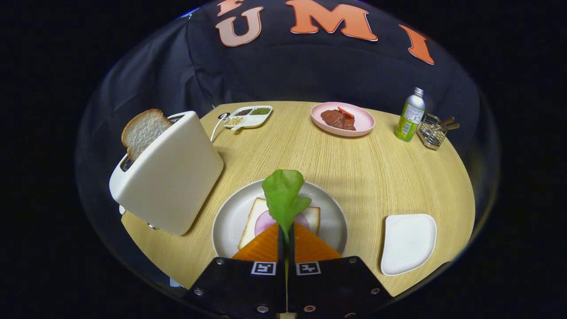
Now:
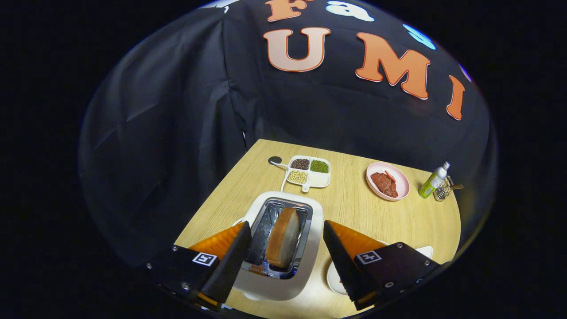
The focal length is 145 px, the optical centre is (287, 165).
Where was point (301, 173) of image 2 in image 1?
[240, 118]
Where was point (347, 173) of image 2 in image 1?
[292, 114]
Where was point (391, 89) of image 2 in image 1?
[333, 36]
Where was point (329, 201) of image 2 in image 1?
[259, 138]
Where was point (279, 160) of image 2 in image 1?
[228, 115]
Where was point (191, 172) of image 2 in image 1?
hidden
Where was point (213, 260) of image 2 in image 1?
on the gripper
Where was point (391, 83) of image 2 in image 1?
[329, 31]
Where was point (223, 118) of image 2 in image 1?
[192, 96]
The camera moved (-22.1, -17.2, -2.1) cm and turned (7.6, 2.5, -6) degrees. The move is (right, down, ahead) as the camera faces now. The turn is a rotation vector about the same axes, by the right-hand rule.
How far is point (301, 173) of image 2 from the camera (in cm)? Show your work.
In image 1: (240, 118)
Lens distortion: too large to triangulate
Estimated depth ≈ 50.6 cm
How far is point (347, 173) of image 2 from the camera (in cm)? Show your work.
In image 1: (292, 114)
Lens distortion: too large to triangulate
Estimated depth ≈ 53.4 cm
